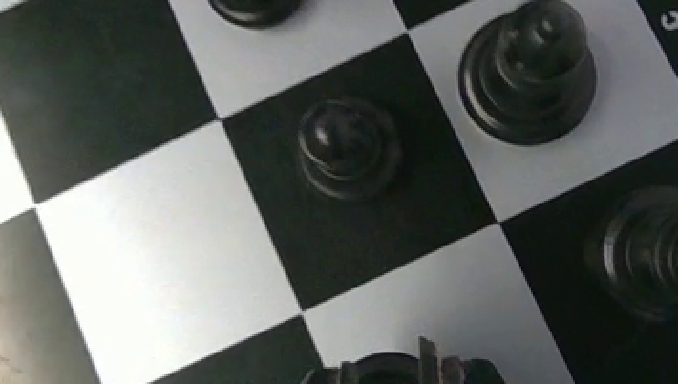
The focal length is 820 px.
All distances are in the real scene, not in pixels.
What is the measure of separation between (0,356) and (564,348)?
8.4 centimetres

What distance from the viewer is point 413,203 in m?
0.121

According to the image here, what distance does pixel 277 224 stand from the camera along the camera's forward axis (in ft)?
0.406

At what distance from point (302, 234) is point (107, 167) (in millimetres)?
32

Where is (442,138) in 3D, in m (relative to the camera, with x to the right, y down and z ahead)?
(0.015, -0.008, 0.121)

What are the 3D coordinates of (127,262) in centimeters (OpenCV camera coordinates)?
(-3.2, 1.0, 12.7)

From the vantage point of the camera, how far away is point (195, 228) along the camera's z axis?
126 millimetres

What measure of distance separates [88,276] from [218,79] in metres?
0.036

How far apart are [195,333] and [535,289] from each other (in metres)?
0.050

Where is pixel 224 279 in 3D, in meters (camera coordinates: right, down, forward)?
(-0.017, 0.013, 0.125)

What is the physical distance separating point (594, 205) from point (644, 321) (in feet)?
0.058

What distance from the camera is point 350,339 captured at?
0.121 metres

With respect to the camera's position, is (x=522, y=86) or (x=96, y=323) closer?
(x=522, y=86)

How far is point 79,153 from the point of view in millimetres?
129

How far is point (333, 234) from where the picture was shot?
12.3 cm

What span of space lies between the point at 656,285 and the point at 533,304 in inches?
0.85

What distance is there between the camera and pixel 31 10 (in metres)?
0.131

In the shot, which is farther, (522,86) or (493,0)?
(493,0)

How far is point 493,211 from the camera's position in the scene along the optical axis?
0.119 m

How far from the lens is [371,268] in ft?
0.398
